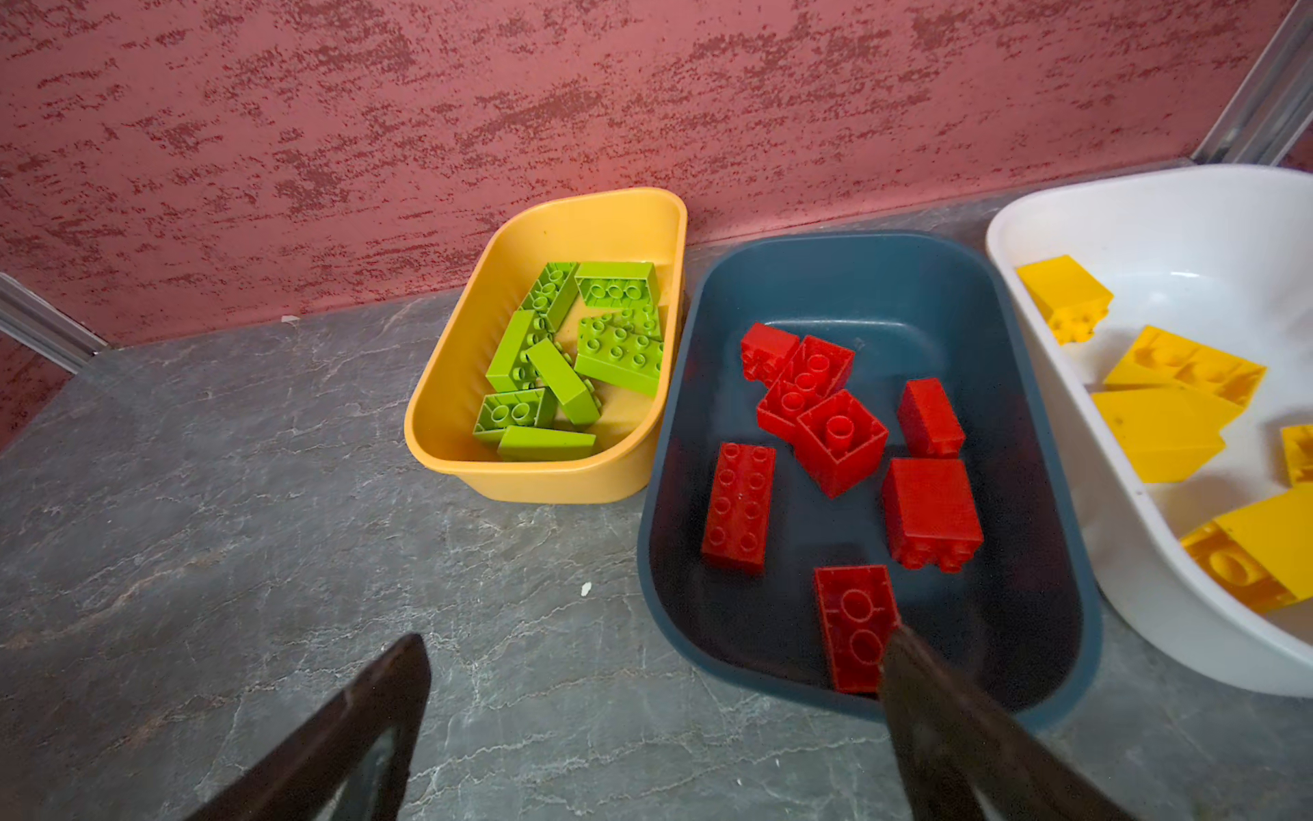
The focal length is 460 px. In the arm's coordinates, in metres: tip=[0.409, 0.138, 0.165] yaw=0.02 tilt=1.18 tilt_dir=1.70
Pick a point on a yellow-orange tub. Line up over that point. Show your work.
Yellow-orange tub: pixel (541, 483)
Going straight down, the gripper lands at: (730, 745)
Offset right in the picture ≈ -0.086 m
Offset up in the picture ≈ 0.111 m
Picture right, in the arm's axes = (cos(yaw), sin(yaw)) = (cos(0.02), sin(0.02)) = (1.000, 0.020)
Picture up, in the arm's axes = (-sin(yaw), cos(yaw)) = (-0.020, 1.000)
Move = offset right · picture right + offset up · picture up = -0.086 · (1.000, 0.020) + 0.111 · (-0.020, 1.000) = (-0.088, 0.109) m
Goal = tip + move = (0.409, 0.138) + (-0.088, 0.109) = (0.321, 0.247) m
Distance to move = √((-0.088)² + 0.109²) = 0.140 m
Already lined up (within 0.02 m)? 0.140 ≥ 0.02, so no
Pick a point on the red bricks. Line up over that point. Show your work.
Red bricks: pixel (838, 433)
Going straight down, the gripper lands at: (730, 745)
Offset right in the picture ≈ 0.076 m
Offset up in the picture ≈ 0.121 m
Picture right, in the arm's axes = (cos(yaw), sin(yaw)) = (cos(0.02), sin(0.02)) = (1.000, 0.020)
Picture up, in the arm's axes = (-sin(yaw), cos(yaw)) = (-0.020, 1.000)
Move = offset right · picture right + offset up · picture up = 0.076 · (1.000, 0.020) + 0.121 · (-0.020, 1.000) = (0.074, 0.123) m
Goal = tip + move = (0.409, 0.138) + (0.074, 0.123) = (0.483, 0.261) m
Distance to move = √(0.074² + 0.123²) = 0.144 m
Already lined up (within 0.02 m)? 0.144 ≥ 0.02, so no
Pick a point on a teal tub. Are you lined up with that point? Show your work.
Teal tub: pixel (887, 284)
Going straight down, the gripper lands at: (730, 745)
Offset right in the picture ≈ 0.133 m
Offset up in the picture ≈ 0.222 m
Picture right, in the arm's axes = (cos(yaw), sin(yaw)) = (cos(0.02), sin(0.02)) = (1.000, 0.020)
Picture up, in the arm's axes = (-sin(yaw), cos(yaw)) = (-0.020, 1.000)
Move = offset right · picture right + offset up · picture up = 0.133 · (1.000, 0.020) + 0.222 · (-0.020, 1.000) = (0.129, 0.225) m
Goal = tip + move = (0.409, 0.138) + (0.129, 0.225) = (0.538, 0.363) m
Distance to move = √(0.129² + 0.225²) = 0.259 m
Lined up (within 0.02 m)? 0.259 ≥ 0.02, so no
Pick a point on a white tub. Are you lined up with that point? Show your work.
White tub: pixel (1171, 235)
Going straight down, the gripper lands at: (730, 745)
Offset right in the picture ≈ 0.296 m
Offset up in the picture ≈ 0.223 m
Picture right, in the arm's axes = (cos(yaw), sin(yaw)) = (cos(0.02), sin(0.02)) = (1.000, 0.020)
Picture up, in the arm's axes = (-sin(yaw), cos(yaw)) = (-0.020, 1.000)
Move = offset right · picture right + offset up · picture up = 0.296 · (1.000, 0.020) + 0.223 · (-0.020, 1.000) = (0.292, 0.229) m
Goal = tip + move = (0.409, 0.138) + (0.292, 0.229) = (0.701, 0.367) m
Distance to move = √(0.292² + 0.229²) = 0.371 m
Lined up (within 0.02 m)? 0.371 ≥ 0.02, so no
